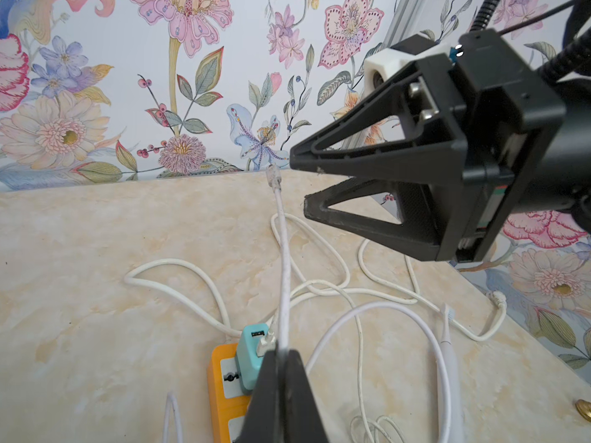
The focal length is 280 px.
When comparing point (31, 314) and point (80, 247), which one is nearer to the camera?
point (31, 314)

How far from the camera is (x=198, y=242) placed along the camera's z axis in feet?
1.39

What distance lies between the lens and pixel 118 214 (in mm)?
415

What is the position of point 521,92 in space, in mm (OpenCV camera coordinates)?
(78, -43, 100)

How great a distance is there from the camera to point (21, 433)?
0.721ft

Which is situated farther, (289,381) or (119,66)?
(119,66)

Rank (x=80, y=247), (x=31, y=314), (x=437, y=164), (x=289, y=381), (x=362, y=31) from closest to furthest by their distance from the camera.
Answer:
(x=289, y=381)
(x=437, y=164)
(x=31, y=314)
(x=80, y=247)
(x=362, y=31)

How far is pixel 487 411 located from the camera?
37.1 cm

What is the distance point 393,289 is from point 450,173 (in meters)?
0.41

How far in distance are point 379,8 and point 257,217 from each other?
51.1cm

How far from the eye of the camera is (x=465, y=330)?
45.3 centimetres

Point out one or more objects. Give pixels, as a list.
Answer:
- white charging cable (284, 259)

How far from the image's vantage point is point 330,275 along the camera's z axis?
0.46m

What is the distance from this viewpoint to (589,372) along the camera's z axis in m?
0.52

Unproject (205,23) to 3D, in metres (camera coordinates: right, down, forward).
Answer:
(-0.144, -0.297, 0.429)

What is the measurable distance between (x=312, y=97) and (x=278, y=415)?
0.66 metres

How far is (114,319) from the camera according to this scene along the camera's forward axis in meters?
0.30

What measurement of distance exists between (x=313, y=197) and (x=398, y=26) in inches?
26.15
